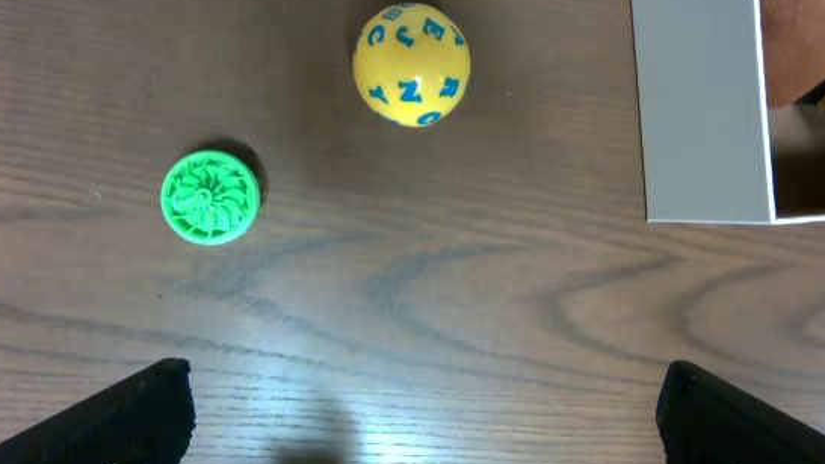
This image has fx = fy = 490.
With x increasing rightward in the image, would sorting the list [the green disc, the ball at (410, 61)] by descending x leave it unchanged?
No.

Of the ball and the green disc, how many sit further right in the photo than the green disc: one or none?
One.

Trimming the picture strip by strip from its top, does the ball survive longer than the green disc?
No.

